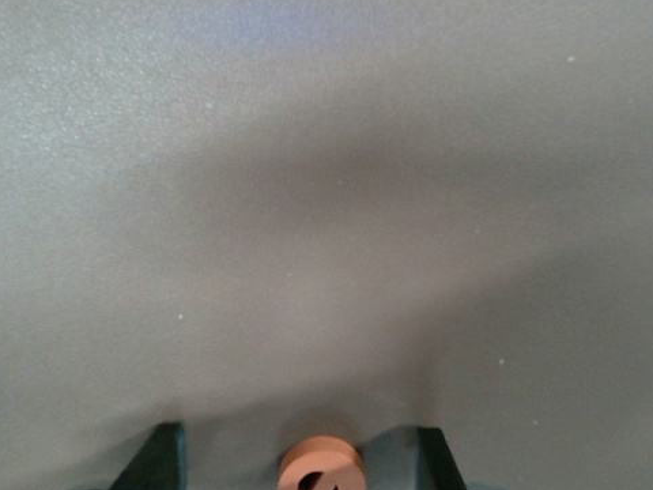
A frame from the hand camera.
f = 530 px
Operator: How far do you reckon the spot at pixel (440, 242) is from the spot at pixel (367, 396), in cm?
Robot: roughly 4.9 cm
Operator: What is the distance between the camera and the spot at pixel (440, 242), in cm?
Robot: roughly 14.2 cm
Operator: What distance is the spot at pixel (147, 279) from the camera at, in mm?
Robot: roughly 141 mm
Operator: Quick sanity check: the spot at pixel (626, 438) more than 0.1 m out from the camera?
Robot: yes
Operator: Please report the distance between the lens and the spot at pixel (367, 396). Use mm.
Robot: roughly 151 mm
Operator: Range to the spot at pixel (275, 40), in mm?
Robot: roughly 130 mm
